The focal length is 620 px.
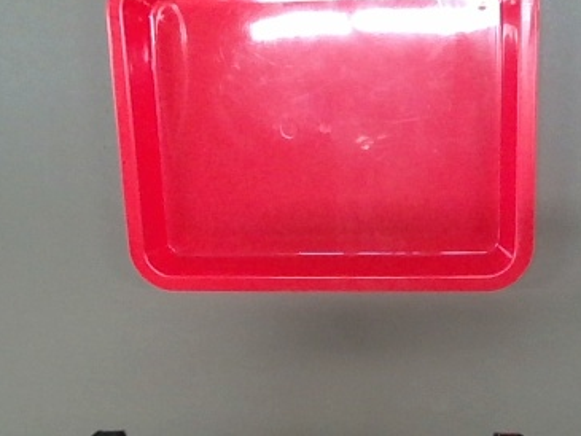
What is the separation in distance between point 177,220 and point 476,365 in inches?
11.60

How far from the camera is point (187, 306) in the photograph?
0.58 metres

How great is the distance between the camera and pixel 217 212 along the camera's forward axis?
0.55 m

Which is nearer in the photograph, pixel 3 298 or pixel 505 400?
pixel 505 400

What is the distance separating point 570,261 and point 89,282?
1.410 feet

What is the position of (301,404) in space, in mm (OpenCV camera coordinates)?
(11, 174, 578)

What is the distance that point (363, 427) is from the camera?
0.57 meters

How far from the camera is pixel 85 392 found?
24.32 inches

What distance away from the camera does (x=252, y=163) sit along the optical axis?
0.53 m

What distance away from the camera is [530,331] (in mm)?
520

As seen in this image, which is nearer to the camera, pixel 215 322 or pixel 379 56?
pixel 379 56

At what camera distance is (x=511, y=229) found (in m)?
0.48

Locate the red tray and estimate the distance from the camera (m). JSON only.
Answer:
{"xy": [322, 121], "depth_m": 0.512}

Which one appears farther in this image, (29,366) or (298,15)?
(29,366)

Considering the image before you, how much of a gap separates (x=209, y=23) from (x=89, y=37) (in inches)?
4.12

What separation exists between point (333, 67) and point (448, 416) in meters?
0.33

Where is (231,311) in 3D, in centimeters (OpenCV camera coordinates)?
(-5.2, 8.4, 56.8)

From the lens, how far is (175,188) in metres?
0.55
